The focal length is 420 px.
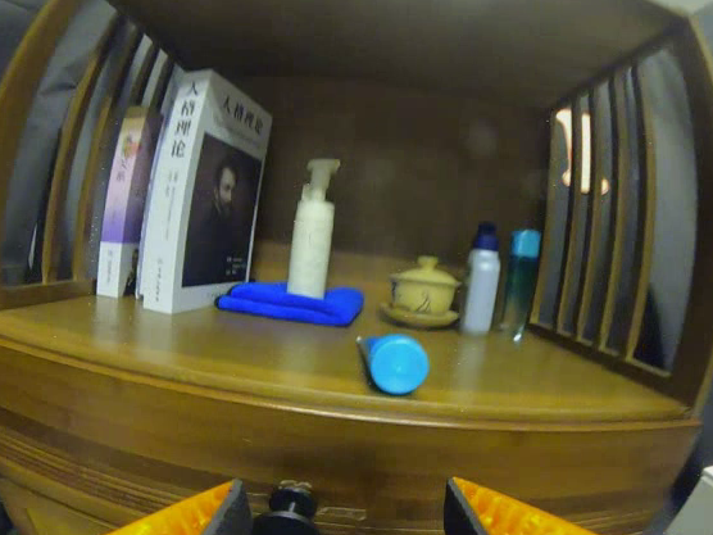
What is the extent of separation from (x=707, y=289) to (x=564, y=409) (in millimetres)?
148

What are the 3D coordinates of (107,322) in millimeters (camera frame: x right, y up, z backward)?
(-199, -46, -290)

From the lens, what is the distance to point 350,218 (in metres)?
0.575

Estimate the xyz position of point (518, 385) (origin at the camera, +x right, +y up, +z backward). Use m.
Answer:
(0.109, -0.088, -0.255)

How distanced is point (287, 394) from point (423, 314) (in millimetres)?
256

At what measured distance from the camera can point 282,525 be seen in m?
0.150

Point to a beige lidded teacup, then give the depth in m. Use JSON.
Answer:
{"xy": [425, 290], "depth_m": 0.439}

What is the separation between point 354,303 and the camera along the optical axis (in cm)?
47.4

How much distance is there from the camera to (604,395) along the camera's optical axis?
238 mm

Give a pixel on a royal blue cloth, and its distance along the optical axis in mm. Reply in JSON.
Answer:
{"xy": [290, 304], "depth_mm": 412}

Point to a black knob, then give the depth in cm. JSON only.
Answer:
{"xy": [287, 524], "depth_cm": 15.0}

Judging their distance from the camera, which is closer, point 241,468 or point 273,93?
point 241,468

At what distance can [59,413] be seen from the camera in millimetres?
197

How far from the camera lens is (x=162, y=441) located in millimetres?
196

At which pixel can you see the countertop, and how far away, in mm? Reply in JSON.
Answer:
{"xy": [232, 344], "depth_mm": 284}

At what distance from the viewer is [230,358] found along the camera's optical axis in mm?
251

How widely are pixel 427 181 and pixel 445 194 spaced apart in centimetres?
3.2

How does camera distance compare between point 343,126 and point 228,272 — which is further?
point 343,126

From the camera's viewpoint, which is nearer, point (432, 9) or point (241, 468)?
point (241, 468)

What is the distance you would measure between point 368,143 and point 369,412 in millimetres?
469

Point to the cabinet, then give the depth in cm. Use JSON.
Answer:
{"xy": [335, 447], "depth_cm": 19.5}

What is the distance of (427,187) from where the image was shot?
0.573 m

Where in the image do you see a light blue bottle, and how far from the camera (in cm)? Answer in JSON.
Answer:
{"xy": [394, 362], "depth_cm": 21.9}
